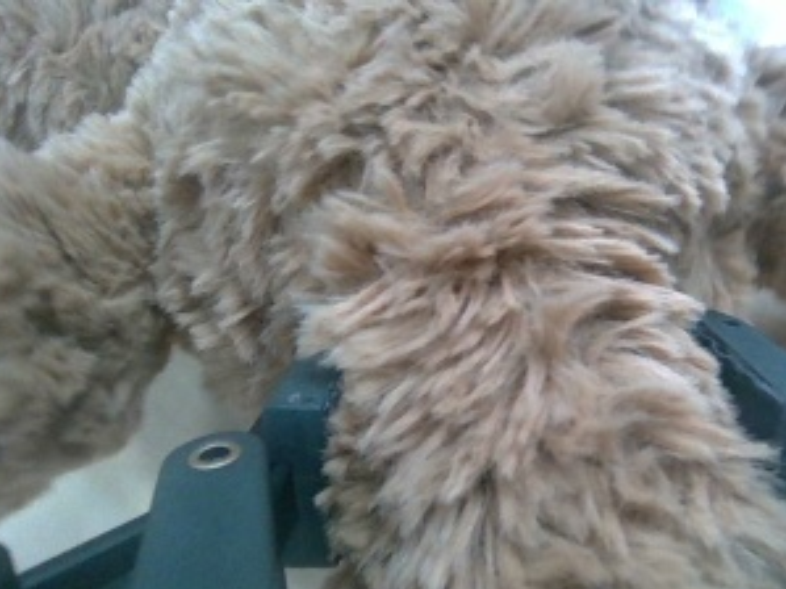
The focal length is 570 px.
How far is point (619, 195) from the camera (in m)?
0.080
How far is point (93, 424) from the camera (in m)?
0.099
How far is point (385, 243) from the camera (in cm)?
7.8
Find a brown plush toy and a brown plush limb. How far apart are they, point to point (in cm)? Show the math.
Brown plush toy: at (448, 190), depth ≈ 7.9 cm
Brown plush limb: at (46, 329), depth ≈ 9.2 cm
Difference across the image ≈ 6.9 cm
Depth difference = 9.2 - 7.9 = 1.3 cm
Straight-line distance = √(difference across the image² + depth difference²) = √(6.9² + 1.3²) = 7.0 cm
